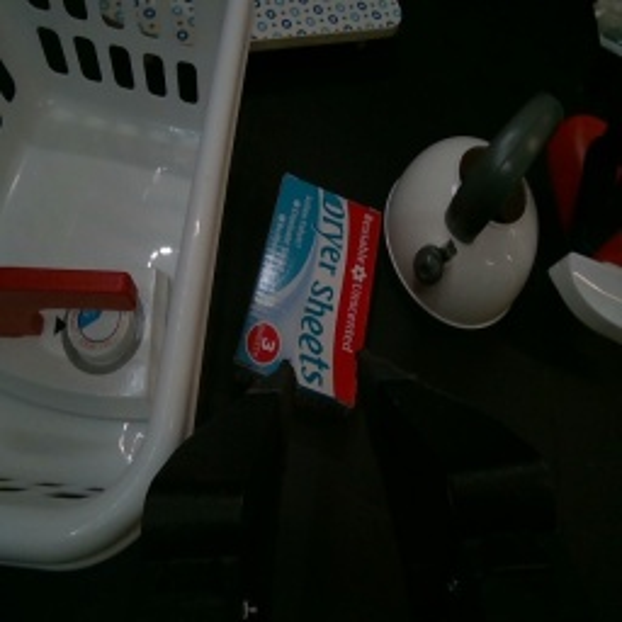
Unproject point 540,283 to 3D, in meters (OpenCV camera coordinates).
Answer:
(0.207, -0.021, 0.342)

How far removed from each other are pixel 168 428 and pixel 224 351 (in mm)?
141

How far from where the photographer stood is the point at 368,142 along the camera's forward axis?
36.0 centimetres

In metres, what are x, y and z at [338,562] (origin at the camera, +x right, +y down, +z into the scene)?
(0.018, 0.122, 0.248)

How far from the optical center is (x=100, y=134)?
31.4 centimetres

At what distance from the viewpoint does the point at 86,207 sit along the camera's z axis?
0.961 ft

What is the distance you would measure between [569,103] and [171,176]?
1.418 feet

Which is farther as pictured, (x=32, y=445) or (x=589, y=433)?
(x=589, y=433)

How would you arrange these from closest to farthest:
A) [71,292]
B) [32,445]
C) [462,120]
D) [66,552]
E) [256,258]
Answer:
[66,552] < [71,292] < [32,445] < [256,258] < [462,120]

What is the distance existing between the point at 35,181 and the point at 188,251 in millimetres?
216

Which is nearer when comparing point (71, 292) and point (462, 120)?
point (71, 292)

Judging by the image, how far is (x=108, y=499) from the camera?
12.7 cm

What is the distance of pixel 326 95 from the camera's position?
0.369 m

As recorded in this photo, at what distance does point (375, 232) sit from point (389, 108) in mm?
141

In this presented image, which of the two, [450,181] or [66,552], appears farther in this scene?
[450,181]

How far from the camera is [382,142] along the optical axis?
0.363 meters

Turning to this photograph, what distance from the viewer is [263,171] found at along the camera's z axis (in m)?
0.331

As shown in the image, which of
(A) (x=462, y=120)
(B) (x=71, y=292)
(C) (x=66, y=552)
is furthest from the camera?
(A) (x=462, y=120)

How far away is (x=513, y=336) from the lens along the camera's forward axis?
32.1cm

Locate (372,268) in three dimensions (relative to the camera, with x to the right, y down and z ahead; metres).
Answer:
(0.044, -0.025, 0.279)

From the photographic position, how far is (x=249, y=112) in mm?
347

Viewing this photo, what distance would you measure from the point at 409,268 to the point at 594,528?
0.201 meters

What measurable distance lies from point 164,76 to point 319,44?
6.33 inches
